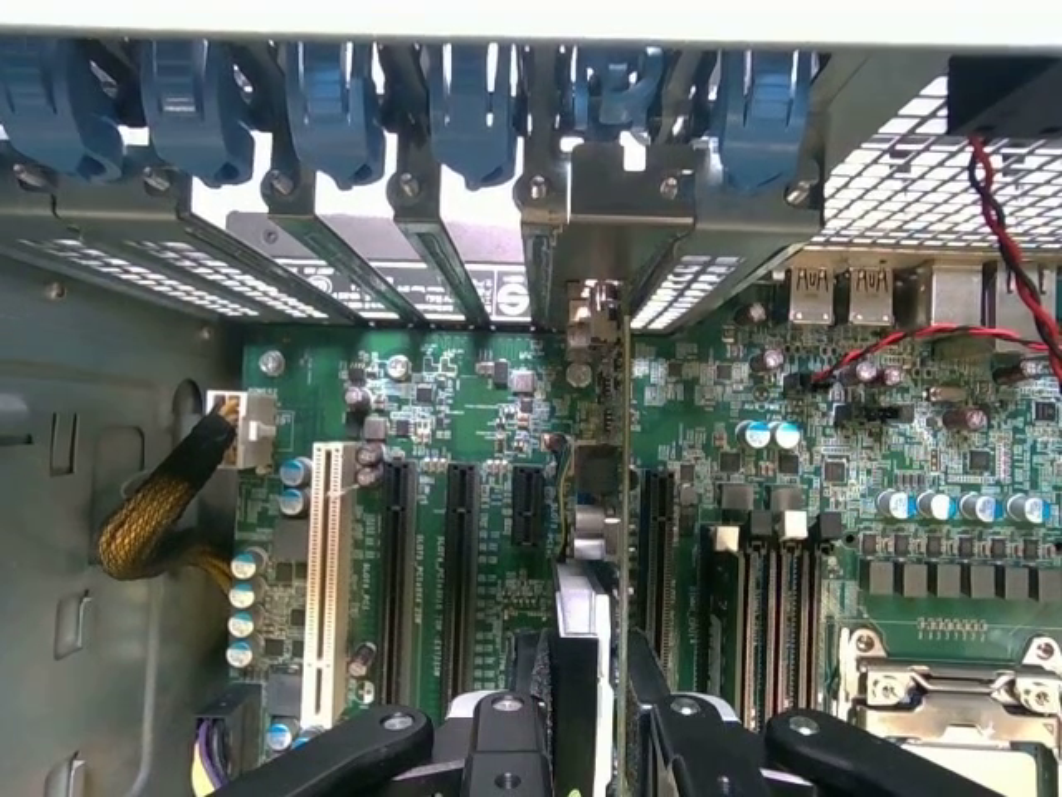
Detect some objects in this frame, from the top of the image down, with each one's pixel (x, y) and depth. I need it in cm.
1. blue plastic clip: [331, 88]; 8.8 cm
2. blue plastic clip: [614, 92]; 9.3 cm
3. blue plastic clip: [762, 103]; 8.7 cm
4. blue plastic clip: [196, 110]; 9.0 cm
5. blue plastic clip: [55, 112]; 9.1 cm
6. blue plastic clip: [473, 133]; 9.0 cm
7. red black wire: [981, 173]; 9.7 cm
8. silver capacitor: [863, 372]; 19.9 cm
9. green motherboard: [716, 427]; 21.0 cm
10. silver capacitor: [757, 435]; 20.2 cm
11. black memory slot: [528, 484]; 20.5 cm
12. silver capacitor: [891, 503]; 20.0 cm
13. silver capacitor: [976, 507]; 19.9 cm
14. silver capacitor: [936, 507]; 19.9 cm
15. silver capacitor: [1023, 508]; 20.0 cm
16. black PCIe slot: [656, 515]; 20.4 cm
17. white PCI slot: [331, 517]; 19.8 cm
18. black PCIe slot: [397, 547]; 20.8 cm
19. black PCIe slot: [460, 552]; 20.8 cm
20. silver capacitor: [251, 562]; 20.5 cm

